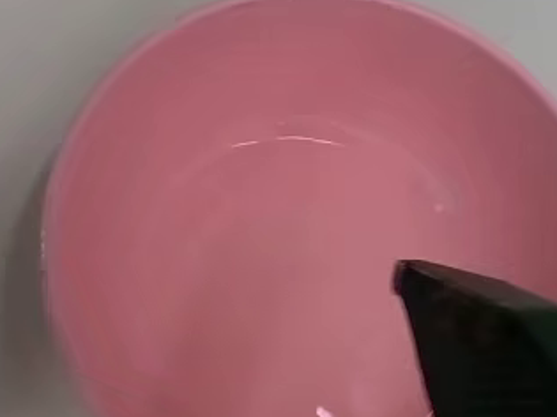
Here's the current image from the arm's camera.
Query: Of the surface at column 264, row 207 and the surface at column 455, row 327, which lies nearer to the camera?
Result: The surface at column 455, row 327
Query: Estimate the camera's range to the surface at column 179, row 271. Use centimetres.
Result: 19.1 cm
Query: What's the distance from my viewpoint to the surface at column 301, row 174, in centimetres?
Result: 21.0 cm
